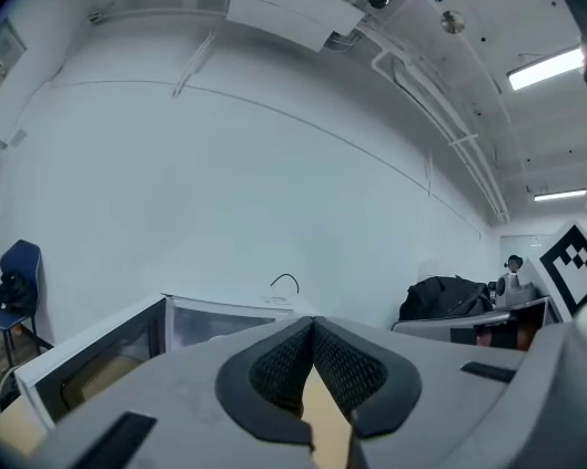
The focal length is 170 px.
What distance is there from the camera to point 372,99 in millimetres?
1310

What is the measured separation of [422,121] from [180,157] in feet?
8.421

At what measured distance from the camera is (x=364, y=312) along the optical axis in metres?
1.191

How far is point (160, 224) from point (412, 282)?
2065mm

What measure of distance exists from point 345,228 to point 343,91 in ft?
4.131

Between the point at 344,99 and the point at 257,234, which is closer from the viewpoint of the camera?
the point at 257,234

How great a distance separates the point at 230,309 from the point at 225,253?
0.546m

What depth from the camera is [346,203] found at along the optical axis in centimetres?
116.2

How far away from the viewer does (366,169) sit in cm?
124.5

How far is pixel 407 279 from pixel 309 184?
1.308 m

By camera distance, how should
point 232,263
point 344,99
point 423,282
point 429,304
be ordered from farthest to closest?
point 344,99 > point 232,263 > point 423,282 > point 429,304

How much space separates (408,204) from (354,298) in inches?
42.16

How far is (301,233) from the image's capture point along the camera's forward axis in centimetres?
103.7

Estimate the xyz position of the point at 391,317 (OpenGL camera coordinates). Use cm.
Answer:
(88.7, -77.3, -129.6)

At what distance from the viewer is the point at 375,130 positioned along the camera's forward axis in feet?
4.282

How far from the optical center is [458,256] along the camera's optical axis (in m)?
1.846

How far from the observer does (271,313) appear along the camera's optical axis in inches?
16.50

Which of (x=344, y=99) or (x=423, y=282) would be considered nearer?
(x=423, y=282)

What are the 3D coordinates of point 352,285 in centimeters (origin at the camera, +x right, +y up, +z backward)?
(43.0, -37.8, -115.5)

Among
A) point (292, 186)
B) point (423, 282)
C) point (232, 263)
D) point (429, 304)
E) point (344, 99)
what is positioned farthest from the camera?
point (344, 99)

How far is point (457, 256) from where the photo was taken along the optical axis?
183.0 cm

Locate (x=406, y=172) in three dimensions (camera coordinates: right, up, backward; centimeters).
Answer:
(114.1, 64.1, -143.0)

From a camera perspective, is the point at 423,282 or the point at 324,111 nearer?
the point at 423,282
